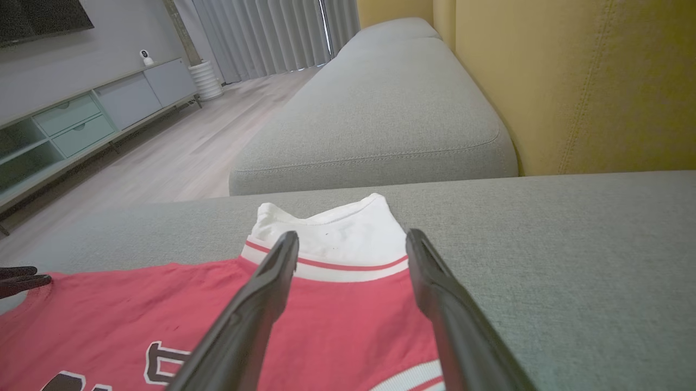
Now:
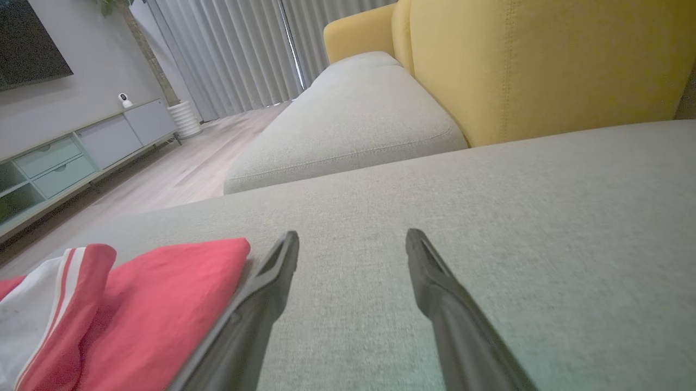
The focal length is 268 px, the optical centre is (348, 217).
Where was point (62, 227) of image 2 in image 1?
[81, 187]
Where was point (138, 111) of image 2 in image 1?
[158, 70]
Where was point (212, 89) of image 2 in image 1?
[235, 49]
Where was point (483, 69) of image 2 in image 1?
[556, 67]
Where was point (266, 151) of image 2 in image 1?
[277, 142]
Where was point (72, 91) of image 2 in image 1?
[91, 45]
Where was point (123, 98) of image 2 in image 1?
[144, 54]
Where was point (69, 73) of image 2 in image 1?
[90, 26]
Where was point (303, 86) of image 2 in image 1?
[330, 51]
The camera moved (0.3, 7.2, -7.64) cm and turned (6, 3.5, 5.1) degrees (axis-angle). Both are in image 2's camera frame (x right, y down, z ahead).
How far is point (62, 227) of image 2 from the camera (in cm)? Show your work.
Match in image 1: (81, 187)
Lens distortion: too large to triangulate
Depth ≈ 164.9 cm
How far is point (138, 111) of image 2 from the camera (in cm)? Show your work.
Match in image 1: (158, 70)
Lens distortion: small
Corrected for the turn = (158, 70) rotated by (-6, -3.5, -5.1) degrees = (131, 117)
Disparity in x = 131 − 138 = -7 px, too small to triangulate
Depth ≈ 238.4 cm
